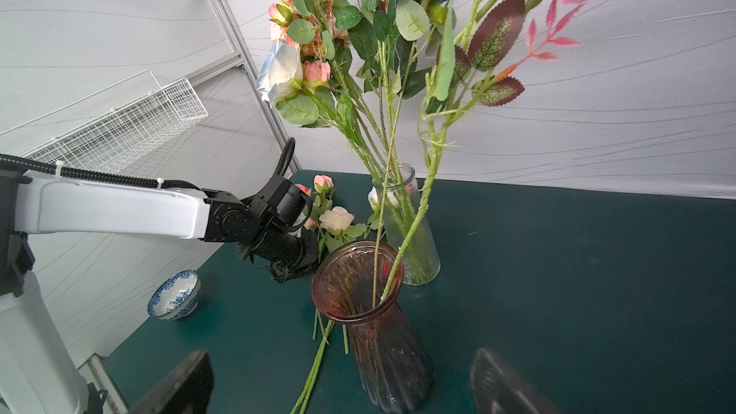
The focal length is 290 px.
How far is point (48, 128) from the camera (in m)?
0.607
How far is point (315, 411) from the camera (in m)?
0.420
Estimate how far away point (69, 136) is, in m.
0.614
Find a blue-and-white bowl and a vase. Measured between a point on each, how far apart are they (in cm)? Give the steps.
Blue-and-white bowl: pixel (173, 302), depth: about 66.9 cm
Vase: pixel (394, 366), depth: about 33.6 cm
Gap in the image plane: about 45.2 cm
Depth gap = 66.9 - 33.6 = 33.3 cm
Straight-line distance = sqrt(gap in the image plane^2 + depth gap^2) = sqrt(45.2^2 + 33.3^2) = 56.1 cm
